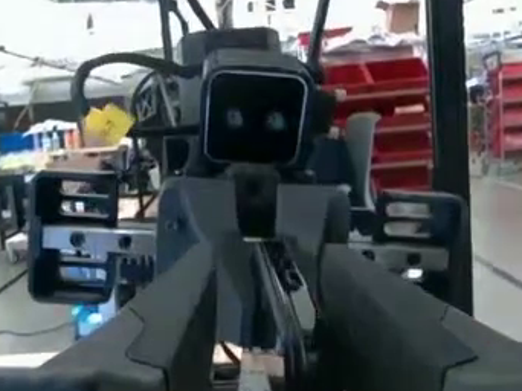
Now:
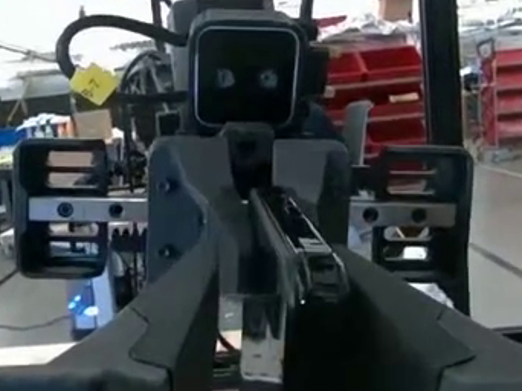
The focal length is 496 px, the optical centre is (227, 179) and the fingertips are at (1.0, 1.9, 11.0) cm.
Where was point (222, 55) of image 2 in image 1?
[232, 96]
